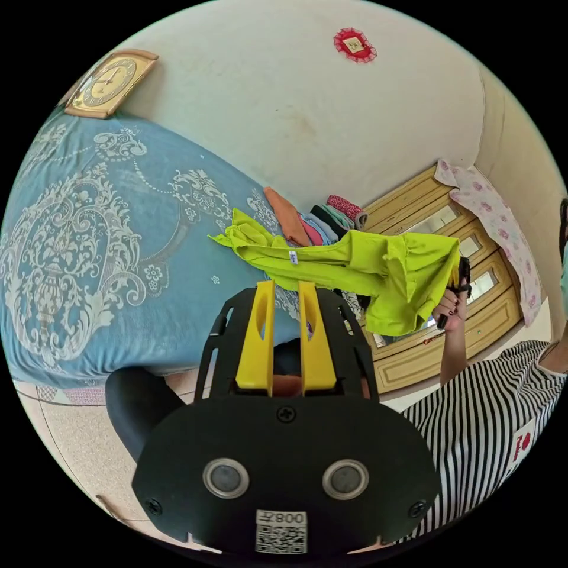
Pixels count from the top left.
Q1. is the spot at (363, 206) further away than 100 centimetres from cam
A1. yes

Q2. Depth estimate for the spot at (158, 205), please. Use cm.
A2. 38.2 centimetres

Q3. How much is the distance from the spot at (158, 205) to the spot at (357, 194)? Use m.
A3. 1.857 metres

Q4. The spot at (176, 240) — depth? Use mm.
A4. 396 millimetres

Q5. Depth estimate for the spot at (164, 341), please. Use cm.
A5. 26.7 centimetres

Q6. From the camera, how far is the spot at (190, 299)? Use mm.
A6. 357 millimetres

